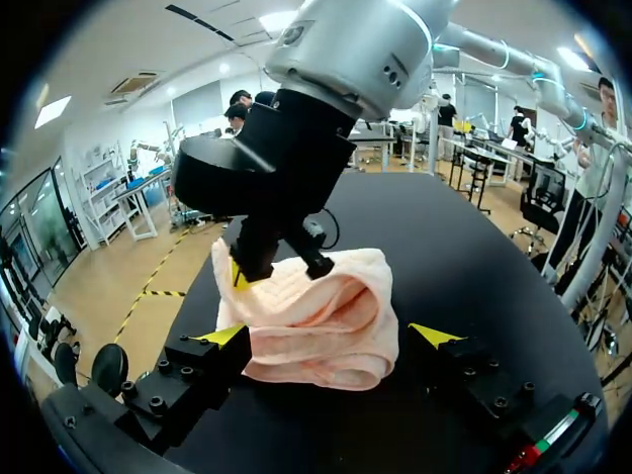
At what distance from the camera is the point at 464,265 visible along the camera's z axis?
311mm

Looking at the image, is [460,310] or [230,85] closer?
[460,310]

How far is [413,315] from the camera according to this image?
9.78 inches

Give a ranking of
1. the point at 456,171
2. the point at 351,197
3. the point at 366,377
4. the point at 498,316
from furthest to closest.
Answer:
the point at 456,171
the point at 351,197
the point at 498,316
the point at 366,377

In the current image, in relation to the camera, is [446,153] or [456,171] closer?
[456,171]

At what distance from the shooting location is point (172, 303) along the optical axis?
1.236 meters

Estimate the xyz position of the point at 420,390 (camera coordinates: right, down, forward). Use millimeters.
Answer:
(108, 160, 162)

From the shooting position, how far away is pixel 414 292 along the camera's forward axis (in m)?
0.281

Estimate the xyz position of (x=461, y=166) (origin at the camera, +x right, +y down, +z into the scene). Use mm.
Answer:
(2010, -1019, 2373)

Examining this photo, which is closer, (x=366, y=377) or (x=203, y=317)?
(x=366, y=377)

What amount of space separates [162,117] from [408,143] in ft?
16.724

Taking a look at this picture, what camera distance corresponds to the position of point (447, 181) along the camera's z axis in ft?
8.774

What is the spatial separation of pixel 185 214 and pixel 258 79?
2.922 m

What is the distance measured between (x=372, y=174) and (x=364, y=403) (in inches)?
28.77

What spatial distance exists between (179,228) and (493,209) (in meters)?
3.938

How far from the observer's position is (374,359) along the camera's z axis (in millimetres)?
168

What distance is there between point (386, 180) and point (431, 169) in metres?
2.020

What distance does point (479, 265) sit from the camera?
0.998 ft

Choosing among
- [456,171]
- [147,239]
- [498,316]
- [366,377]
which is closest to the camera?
[366,377]

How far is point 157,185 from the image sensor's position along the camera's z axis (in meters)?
3.180

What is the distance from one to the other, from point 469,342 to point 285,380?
175 millimetres

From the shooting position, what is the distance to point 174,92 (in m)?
2.848

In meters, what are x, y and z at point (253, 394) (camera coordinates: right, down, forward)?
(-0.070, 0.169, 0.179)
